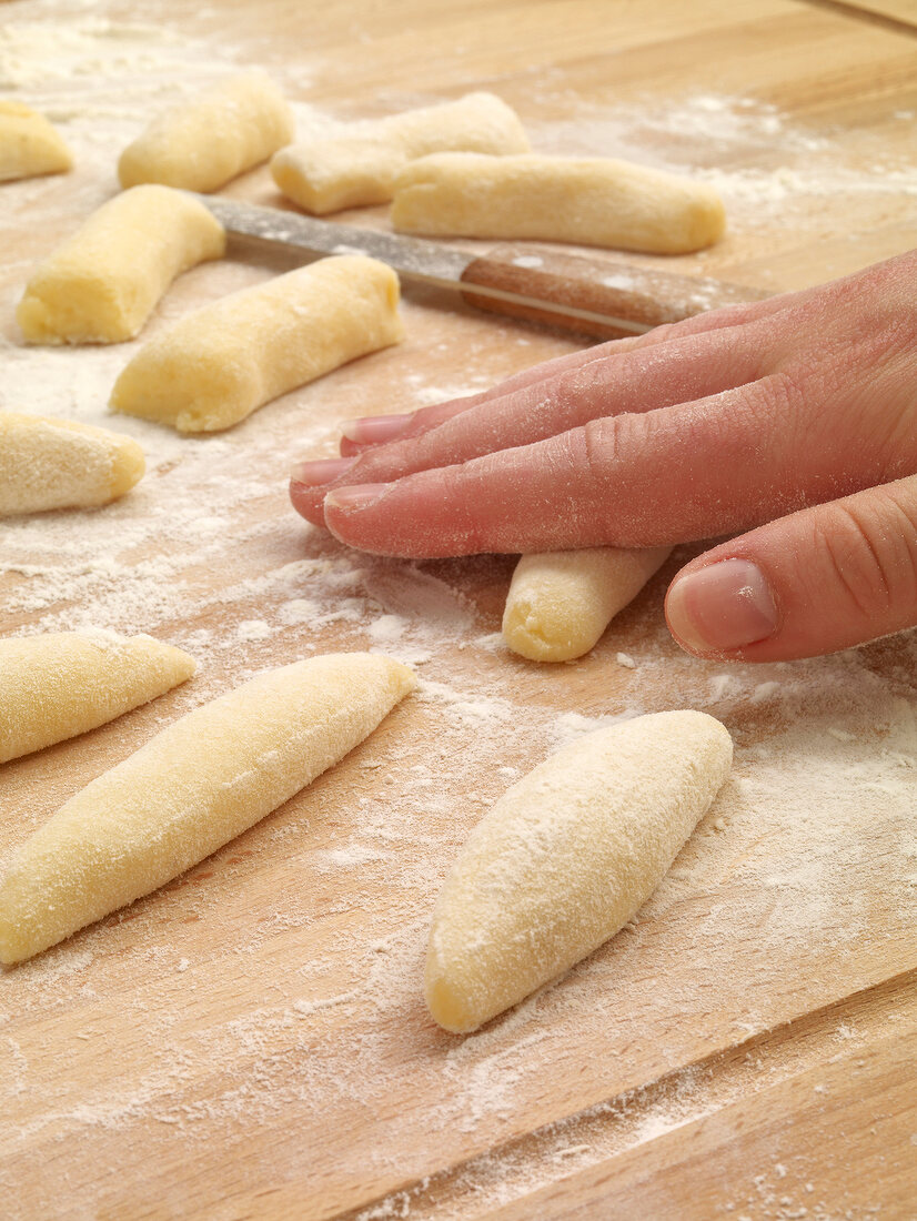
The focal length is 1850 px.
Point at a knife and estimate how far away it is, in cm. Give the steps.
Location: (505, 275)
Edges: (188, 192), (759, 300)
Span in pixels = √((759 - 188)² + (300 - 192)²) = 581 px
Actual span ≈ 13.4 cm
Depth = focal length × actual span / span in pixels = 1850 × 13.4 / 581 = 42.7 cm
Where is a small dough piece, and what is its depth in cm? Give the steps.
Location: (555, 202)
Edges: (394, 190), (724, 214)
Span in pixels = √((724 - 394)² + (214 - 190)²) = 331 px
Actual span ≈ 8.1 cm
Depth = focal length × actual span / span in pixels = 1850 × 8.1 / 331 = 45.3 cm
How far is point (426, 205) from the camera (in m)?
0.459
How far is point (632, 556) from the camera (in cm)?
34.1
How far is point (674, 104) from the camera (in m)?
0.529
